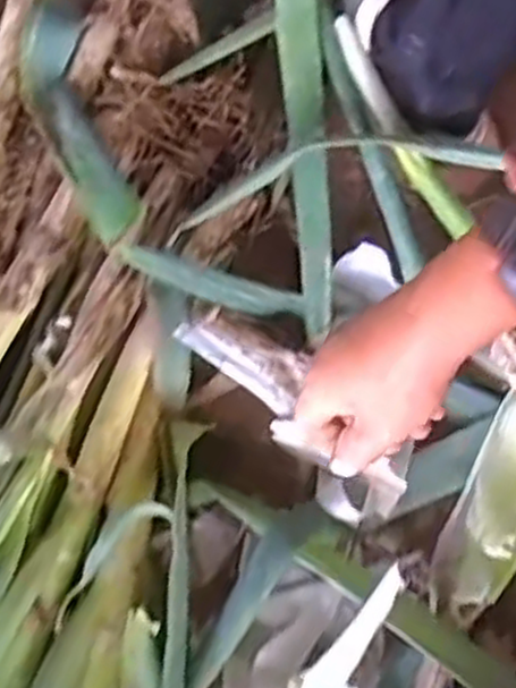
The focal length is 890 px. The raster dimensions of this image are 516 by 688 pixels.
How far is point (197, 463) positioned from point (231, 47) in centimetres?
33.6

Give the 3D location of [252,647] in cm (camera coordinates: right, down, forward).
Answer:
(-0.3, 21.4, 63.4)

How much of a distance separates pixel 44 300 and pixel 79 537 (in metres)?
0.17

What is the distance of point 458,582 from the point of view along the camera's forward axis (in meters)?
0.61

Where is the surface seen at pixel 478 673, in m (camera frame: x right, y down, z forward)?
(0.143, 0.214, 0.574)

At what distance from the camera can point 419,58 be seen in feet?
2.16

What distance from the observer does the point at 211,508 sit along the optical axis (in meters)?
0.68

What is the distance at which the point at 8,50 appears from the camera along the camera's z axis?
67.7 centimetres

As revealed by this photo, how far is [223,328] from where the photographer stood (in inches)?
27.37

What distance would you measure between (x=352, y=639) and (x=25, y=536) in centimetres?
22.5

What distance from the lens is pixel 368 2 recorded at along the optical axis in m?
0.70

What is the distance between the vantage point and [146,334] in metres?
0.67

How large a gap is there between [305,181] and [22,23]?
245 mm

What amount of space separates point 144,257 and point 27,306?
0.09 m

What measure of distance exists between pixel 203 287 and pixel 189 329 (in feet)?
0.11

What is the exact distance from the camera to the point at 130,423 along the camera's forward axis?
67.2 centimetres

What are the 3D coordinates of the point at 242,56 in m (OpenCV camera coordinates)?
(-0.012, -0.236, 0.725)

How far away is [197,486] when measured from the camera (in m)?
0.68
